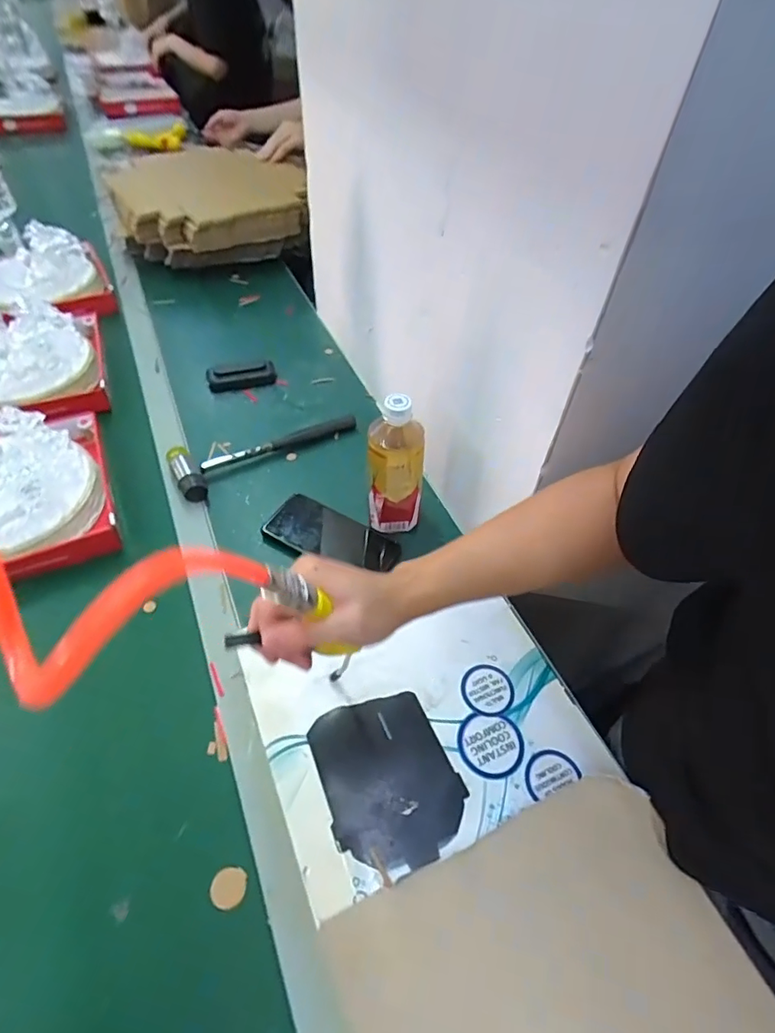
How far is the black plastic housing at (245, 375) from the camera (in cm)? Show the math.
Endpoints: (207, 381), (276, 372)
Real span ≈ 11.4 cm
Apparent span = sqrt((276 - 207)^2 + (381 - 372)^2) = 70 px
Focal length ≈ 520 px
Depth = focal length * real span / apparent span = 520 * 11.4 / 70 = 84.7 cm
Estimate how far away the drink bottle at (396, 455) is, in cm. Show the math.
Endpoints: (395, 393), (395, 534)
Real span ≈ 16.7 cm
Apparent span = 534 - 393 = 141 px
Depth = focal length * real span / apparent span = 520 * 16.7 / 141 = 61.6 cm
